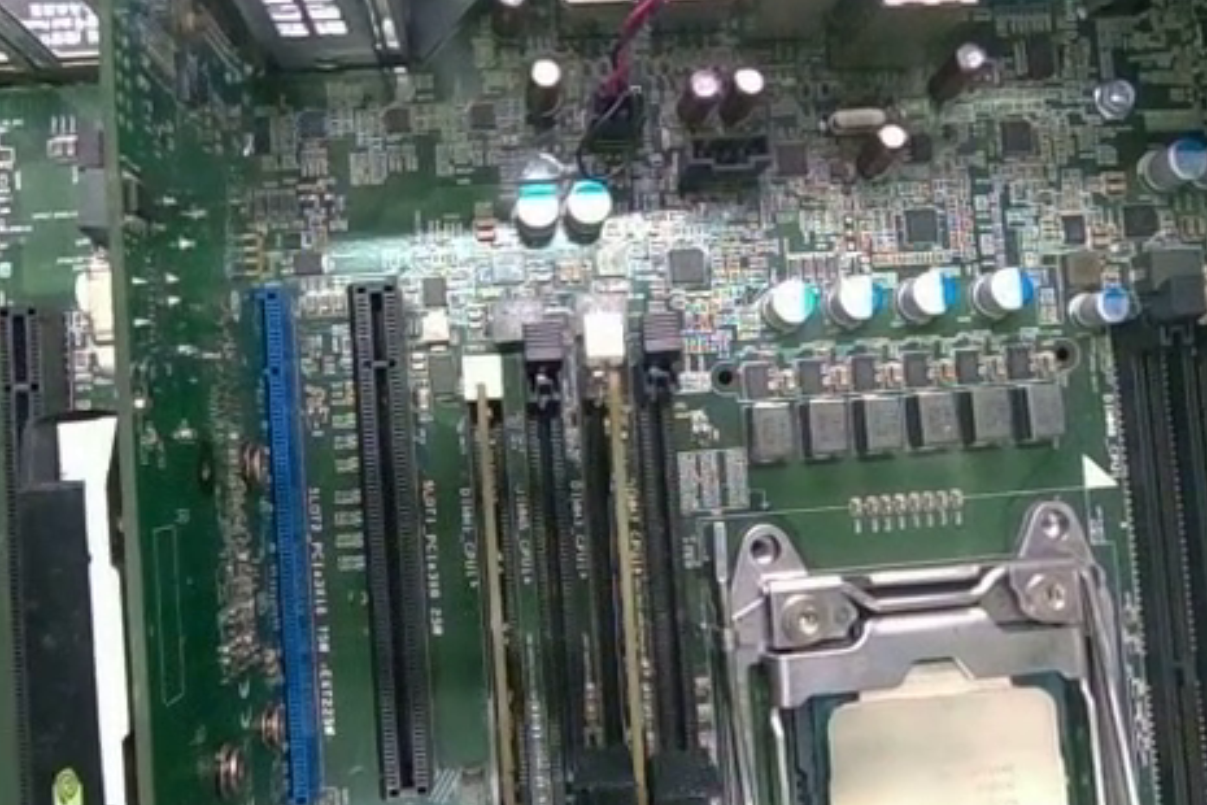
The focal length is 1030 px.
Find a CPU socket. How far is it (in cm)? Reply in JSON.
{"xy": [946, 780], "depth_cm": 18.3}
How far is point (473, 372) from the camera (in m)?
0.169
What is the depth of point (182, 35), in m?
0.143
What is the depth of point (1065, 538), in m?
0.194
